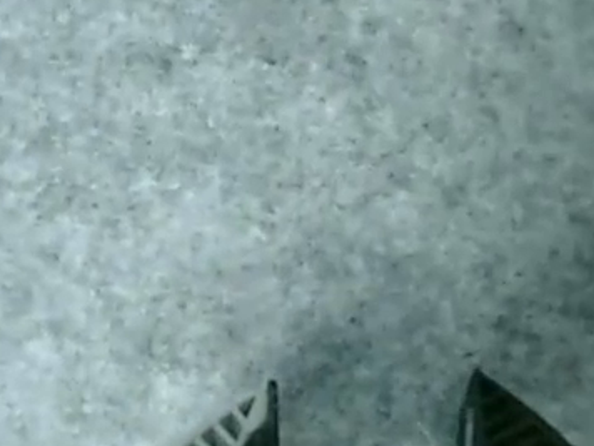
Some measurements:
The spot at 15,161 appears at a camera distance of 15.8 cm.
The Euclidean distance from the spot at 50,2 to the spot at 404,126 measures 7.2 cm.
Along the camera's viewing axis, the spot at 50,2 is 15.2 cm out.
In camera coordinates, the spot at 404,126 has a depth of 15.0 cm.
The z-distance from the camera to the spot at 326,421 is 16.1 cm.
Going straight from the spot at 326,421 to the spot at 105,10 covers 9.4 cm.
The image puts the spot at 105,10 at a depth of 15.1 cm.
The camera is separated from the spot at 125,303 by 16.1 cm.
